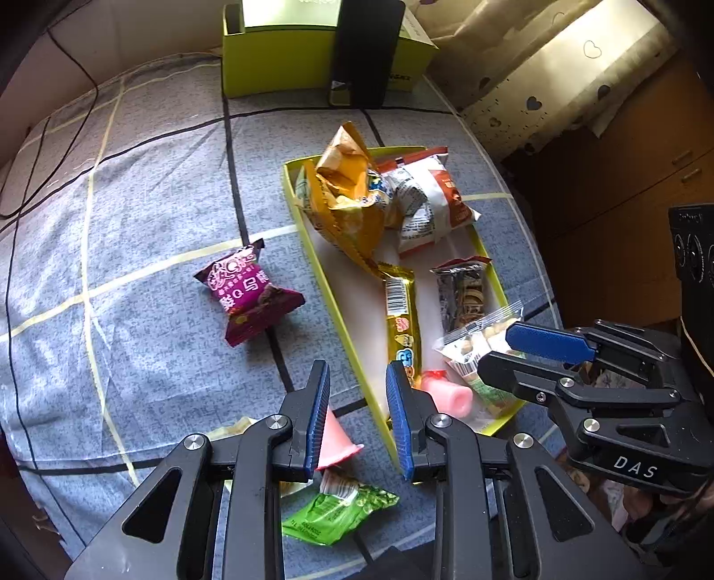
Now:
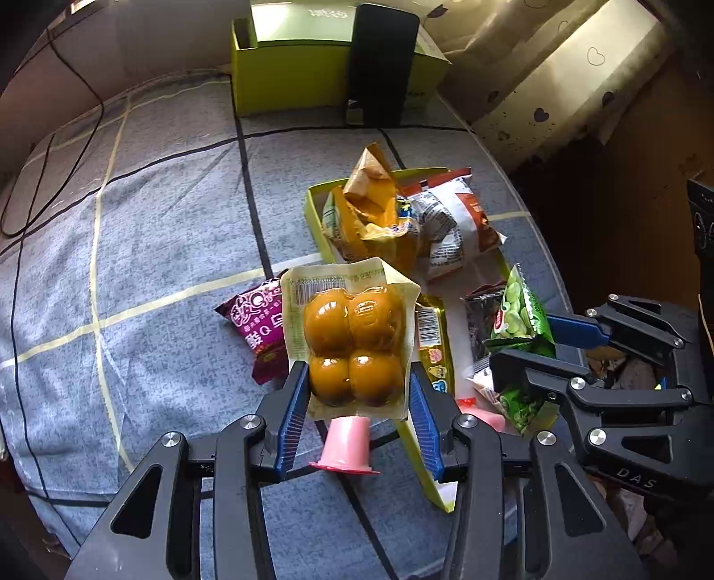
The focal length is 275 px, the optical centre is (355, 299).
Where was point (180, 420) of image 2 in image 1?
[160, 383]
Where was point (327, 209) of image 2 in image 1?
[299, 182]
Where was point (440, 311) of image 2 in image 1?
[409, 282]
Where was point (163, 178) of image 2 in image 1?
[152, 156]
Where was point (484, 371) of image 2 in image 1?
[454, 344]
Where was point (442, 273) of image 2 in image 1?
[413, 246]
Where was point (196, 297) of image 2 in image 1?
[178, 266]
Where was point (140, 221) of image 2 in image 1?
[129, 197]
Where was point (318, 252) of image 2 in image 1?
[294, 224]
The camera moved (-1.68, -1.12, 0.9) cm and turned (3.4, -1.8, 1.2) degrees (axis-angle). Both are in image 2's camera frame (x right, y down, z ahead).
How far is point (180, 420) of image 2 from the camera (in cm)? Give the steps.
In image 1: (160, 383)
Lens distortion: too large to triangulate
Depth ≈ 15.9 cm
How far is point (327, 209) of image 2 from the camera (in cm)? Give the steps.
In image 1: (299, 182)
Lens distortion: too large to triangulate
Depth ≈ 17.5 cm
